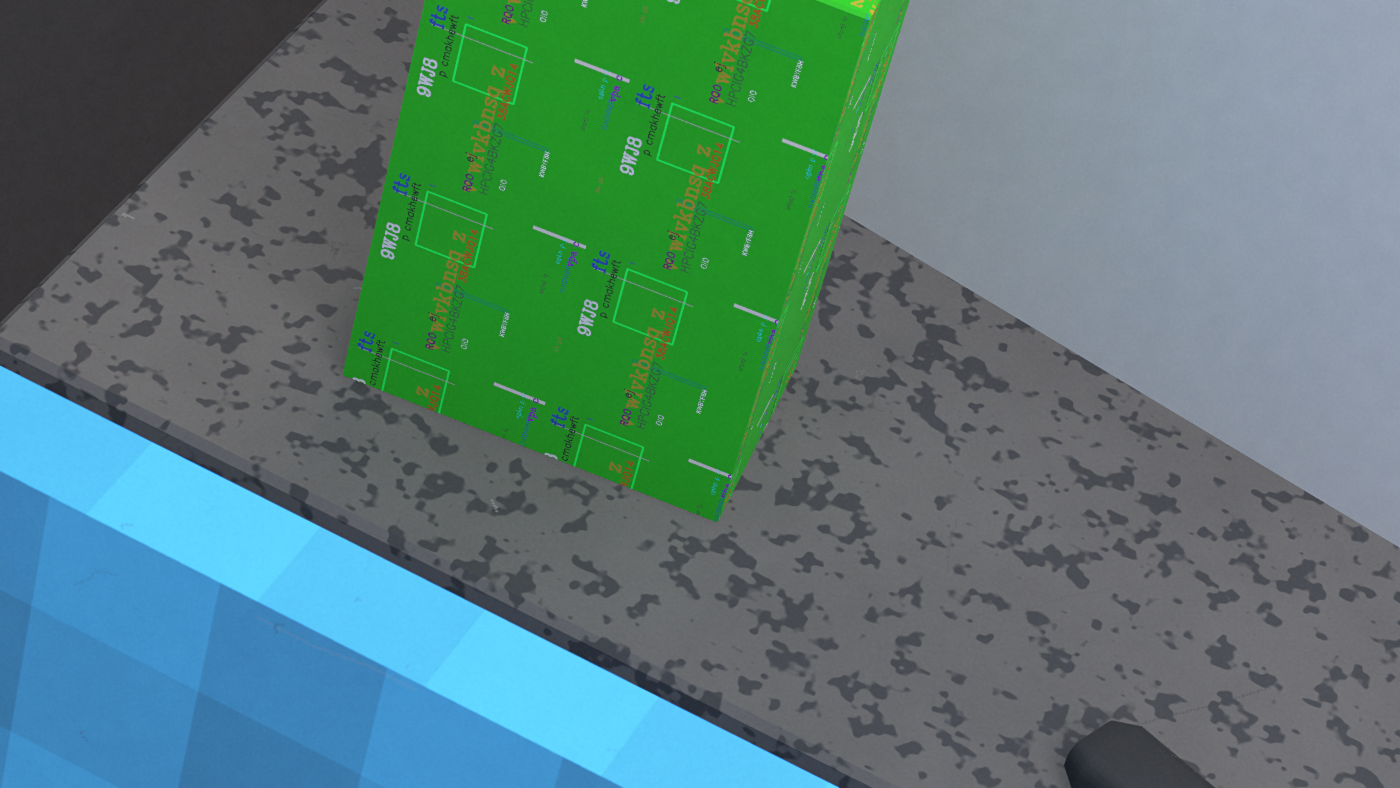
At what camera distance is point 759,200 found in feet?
3.441

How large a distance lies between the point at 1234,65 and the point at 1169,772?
17.5 cm

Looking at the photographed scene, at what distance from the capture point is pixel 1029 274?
118.4 cm

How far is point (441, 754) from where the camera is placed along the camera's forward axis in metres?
0.703

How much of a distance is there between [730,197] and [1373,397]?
0.188m

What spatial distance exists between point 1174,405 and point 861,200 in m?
0.098

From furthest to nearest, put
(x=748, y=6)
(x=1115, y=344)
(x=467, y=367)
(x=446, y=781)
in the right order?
(x=1115, y=344) > (x=467, y=367) > (x=748, y=6) > (x=446, y=781)

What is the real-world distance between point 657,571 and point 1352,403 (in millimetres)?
183

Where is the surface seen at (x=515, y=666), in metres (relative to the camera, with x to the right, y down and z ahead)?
(-0.028, 0.041, 0.703)

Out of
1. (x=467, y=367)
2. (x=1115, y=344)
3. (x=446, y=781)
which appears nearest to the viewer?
(x=446, y=781)

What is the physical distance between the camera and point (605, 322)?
42.73 inches

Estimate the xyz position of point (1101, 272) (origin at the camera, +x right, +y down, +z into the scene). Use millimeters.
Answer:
(101, -31, 1170)

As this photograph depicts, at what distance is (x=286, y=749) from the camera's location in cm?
71.7

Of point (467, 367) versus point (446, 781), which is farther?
point (467, 367)

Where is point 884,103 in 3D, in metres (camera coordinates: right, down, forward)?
(0.047, -0.074, 1.183)

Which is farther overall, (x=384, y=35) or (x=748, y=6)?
(x=384, y=35)

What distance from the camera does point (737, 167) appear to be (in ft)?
3.429

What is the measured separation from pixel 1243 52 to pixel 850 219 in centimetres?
13.7

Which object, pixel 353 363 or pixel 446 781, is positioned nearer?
pixel 446 781

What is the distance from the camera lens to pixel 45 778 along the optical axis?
0.747 metres

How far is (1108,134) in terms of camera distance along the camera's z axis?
45.16 inches

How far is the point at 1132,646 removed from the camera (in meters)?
1.112

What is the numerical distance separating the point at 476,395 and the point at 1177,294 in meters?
0.182
